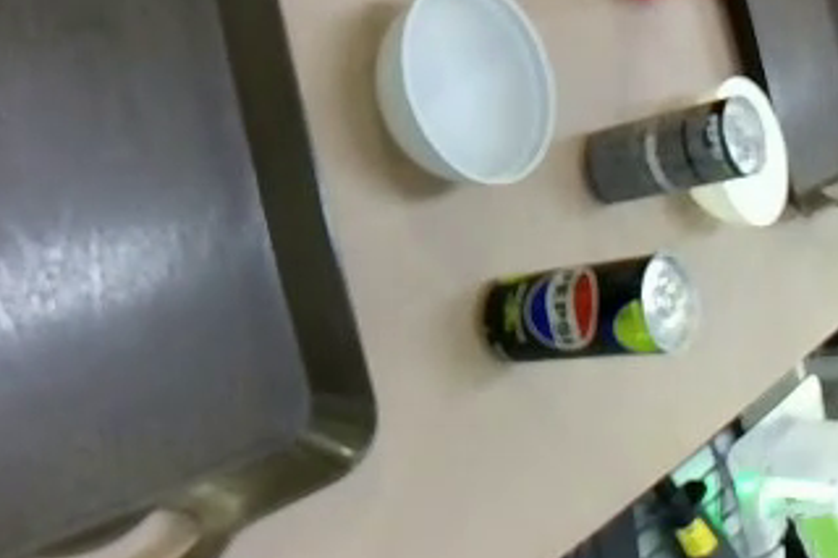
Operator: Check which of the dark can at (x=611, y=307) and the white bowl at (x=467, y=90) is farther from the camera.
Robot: Of the pair the dark can at (x=611, y=307) and the white bowl at (x=467, y=90), the one farther out is the white bowl.
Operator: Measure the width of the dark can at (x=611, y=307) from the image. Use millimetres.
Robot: The estimated width of the dark can at (x=611, y=307) is 48 millimetres.
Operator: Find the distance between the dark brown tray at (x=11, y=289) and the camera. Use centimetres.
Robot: The camera is separated from the dark brown tray at (x=11, y=289) by 33.9 centimetres.
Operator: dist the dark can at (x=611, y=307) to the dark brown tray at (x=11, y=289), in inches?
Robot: The dark can at (x=611, y=307) and the dark brown tray at (x=11, y=289) sit about 11.1 inches from each other.
